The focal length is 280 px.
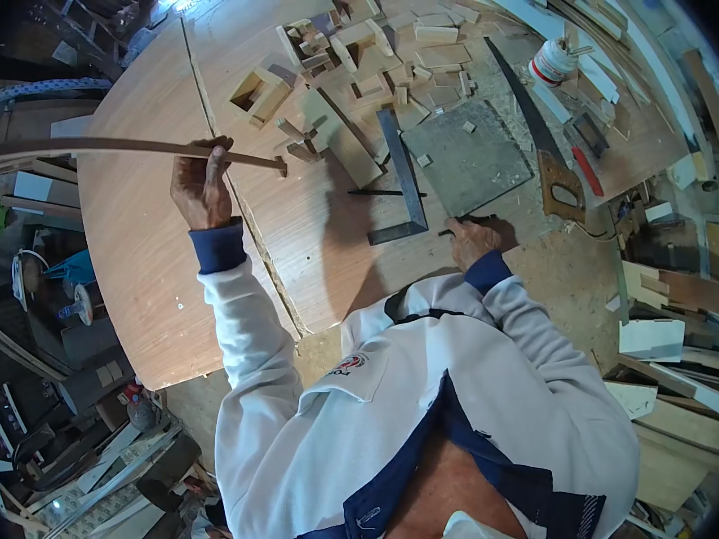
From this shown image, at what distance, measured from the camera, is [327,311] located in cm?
57.5

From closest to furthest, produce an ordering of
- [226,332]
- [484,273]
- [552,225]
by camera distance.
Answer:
[226,332]
[484,273]
[552,225]

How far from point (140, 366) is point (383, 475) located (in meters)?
1.028

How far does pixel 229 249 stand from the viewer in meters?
0.307

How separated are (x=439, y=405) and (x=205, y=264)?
294mm

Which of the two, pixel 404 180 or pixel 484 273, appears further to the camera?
pixel 404 180

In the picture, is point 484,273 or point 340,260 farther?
point 340,260

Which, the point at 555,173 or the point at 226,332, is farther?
the point at 555,173

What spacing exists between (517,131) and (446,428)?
21.90 inches

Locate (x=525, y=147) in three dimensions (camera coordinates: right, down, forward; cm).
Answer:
(33.9, -25.3, 45.2)

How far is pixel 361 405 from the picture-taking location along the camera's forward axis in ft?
0.729

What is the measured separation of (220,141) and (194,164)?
1.88 inches

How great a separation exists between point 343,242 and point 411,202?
15.5 cm

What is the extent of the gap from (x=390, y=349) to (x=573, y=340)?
1.635m

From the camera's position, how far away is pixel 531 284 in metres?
1.223

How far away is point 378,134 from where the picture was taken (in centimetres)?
48.8

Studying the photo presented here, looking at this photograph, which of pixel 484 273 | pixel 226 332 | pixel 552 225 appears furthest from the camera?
pixel 552 225

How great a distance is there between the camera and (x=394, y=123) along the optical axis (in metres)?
0.475

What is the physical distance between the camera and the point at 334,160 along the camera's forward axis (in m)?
0.518

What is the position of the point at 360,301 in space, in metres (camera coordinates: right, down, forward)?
(0.003, 0.065, 0.559)

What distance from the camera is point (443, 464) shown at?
0.147 meters

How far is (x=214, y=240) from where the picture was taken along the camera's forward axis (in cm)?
29.2

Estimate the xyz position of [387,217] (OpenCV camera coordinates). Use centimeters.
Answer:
(5.4, -9.9, 52.5)
